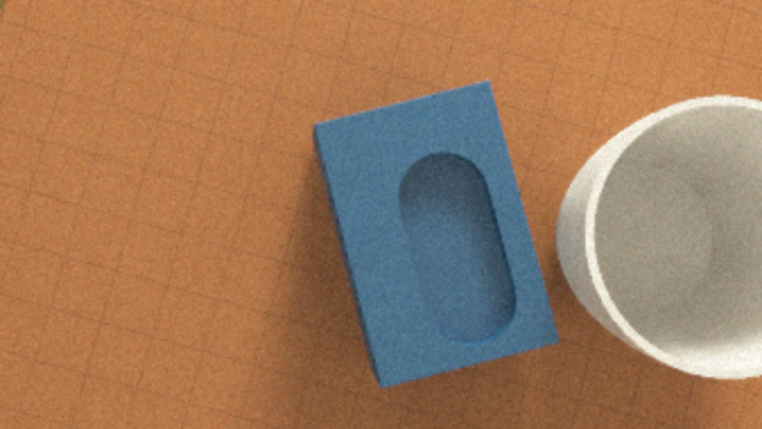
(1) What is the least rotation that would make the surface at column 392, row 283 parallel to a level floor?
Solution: Approximately 0 degrees
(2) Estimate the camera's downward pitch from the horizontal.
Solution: Approximately 86 degrees
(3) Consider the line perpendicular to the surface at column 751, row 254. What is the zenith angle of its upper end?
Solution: Approximately 80 degrees
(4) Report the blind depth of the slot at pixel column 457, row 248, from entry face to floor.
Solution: Approximately 1.0 centimeters
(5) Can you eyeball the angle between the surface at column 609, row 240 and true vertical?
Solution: Approximately 90 degrees
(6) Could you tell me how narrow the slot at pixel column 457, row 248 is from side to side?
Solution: Approximately 3.6 centimeters
